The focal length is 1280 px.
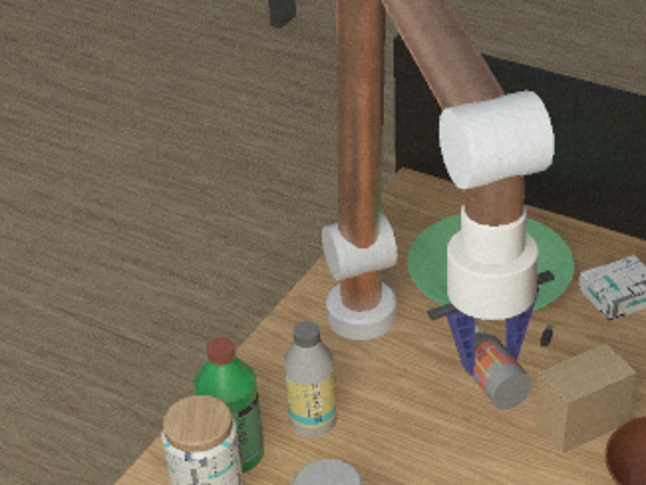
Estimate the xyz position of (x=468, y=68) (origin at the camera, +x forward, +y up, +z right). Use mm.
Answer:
(1077, 146, 122)

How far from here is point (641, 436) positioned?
1.435 meters

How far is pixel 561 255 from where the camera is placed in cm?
170.1

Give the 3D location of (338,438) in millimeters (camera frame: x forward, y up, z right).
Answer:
(1488, -228, 18)

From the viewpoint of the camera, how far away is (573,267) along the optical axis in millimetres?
1673

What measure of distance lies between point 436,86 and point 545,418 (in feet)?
1.711

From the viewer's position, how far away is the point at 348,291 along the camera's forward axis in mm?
1591

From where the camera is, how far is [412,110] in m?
1.833

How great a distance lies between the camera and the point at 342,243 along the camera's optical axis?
60.48 inches

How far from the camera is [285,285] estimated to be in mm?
2752

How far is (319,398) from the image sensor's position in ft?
4.772

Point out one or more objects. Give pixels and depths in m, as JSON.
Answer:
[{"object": "box", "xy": [621, 287], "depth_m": 1.629}, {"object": "bottle", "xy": [499, 372], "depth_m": 1.169}]
